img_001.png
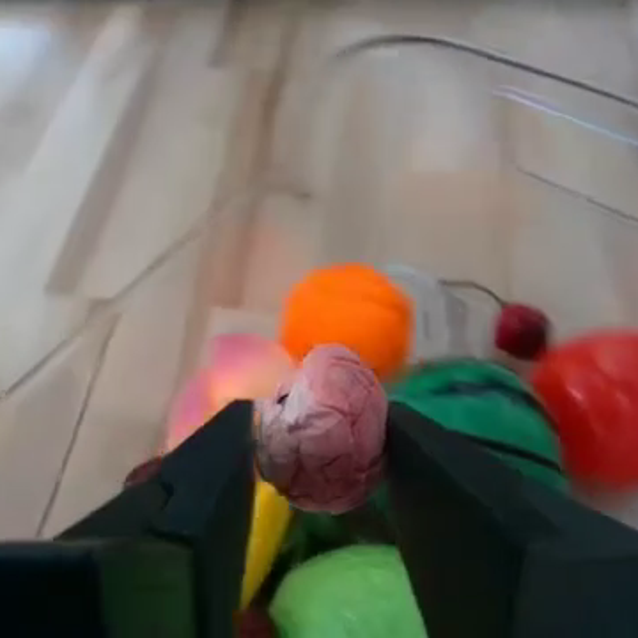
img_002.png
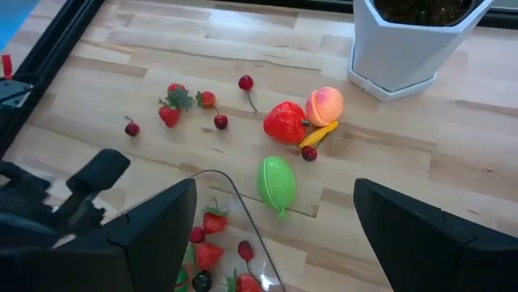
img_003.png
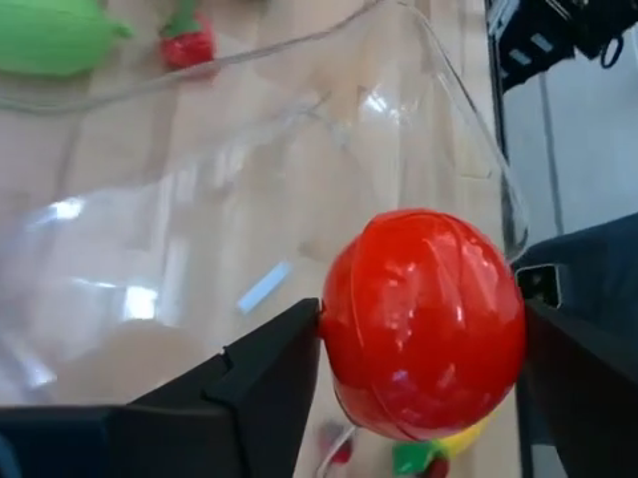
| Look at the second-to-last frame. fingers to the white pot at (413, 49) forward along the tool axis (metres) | 0.217 |
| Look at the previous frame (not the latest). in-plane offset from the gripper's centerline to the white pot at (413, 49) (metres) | 0.163 to the right and 0.052 up |
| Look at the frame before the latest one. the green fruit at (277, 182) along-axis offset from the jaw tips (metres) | 0.200 |
